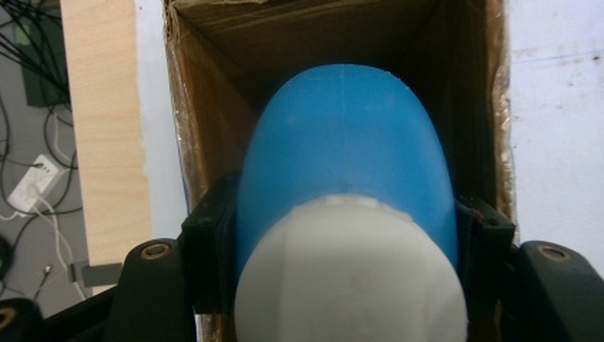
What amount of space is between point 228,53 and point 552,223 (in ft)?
0.868

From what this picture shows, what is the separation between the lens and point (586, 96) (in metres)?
0.232

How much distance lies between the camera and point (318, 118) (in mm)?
73

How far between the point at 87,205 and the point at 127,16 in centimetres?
19.0

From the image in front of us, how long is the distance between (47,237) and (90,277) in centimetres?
103.2

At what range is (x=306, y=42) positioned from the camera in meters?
0.123

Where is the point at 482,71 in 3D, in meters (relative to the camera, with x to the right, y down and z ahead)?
(0.053, -0.030, 0.091)

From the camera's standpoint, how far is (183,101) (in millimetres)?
100

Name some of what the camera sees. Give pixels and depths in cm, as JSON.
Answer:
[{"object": "white cap", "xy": [348, 271], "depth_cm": 5.3}, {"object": "open blue cardboard box", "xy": [214, 43], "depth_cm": 12.2}, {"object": "blue bottle", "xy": [342, 143], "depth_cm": 7.0}]

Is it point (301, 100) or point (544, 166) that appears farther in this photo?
point (544, 166)

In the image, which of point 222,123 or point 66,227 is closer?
point 222,123

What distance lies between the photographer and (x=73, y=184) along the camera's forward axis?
1054mm

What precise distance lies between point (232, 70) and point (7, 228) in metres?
1.420

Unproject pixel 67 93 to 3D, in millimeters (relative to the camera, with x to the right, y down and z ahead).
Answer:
(-761, -254, 994)

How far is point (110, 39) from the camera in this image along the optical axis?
0.297m

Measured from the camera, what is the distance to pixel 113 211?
0.999ft

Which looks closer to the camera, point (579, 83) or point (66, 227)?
point (579, 83)

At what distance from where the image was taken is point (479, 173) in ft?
0.263
